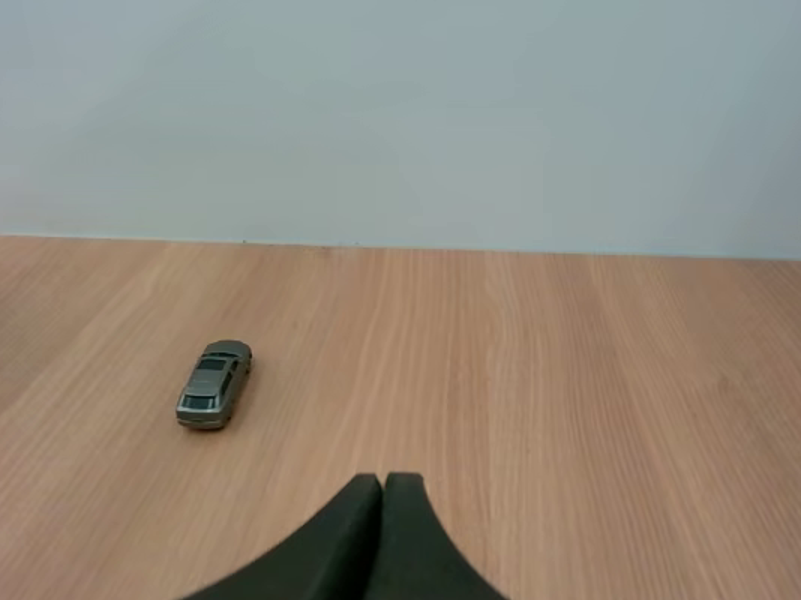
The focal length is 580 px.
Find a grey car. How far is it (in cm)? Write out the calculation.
Position in the image: (218, 377)
Edge pixels: (190, 374), (239, 394)
Size in the image = √((239 − 190)² + (394 − 374)²) = 53 px
Physical size ≈ 2.7 cm
Distance from the camera = focal length × physical size ÷ size in the image = 580 × 2.7 ÷ 53 = 29.5 cm
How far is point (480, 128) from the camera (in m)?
0.43
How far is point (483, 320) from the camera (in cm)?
40.1
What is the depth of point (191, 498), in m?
0.27
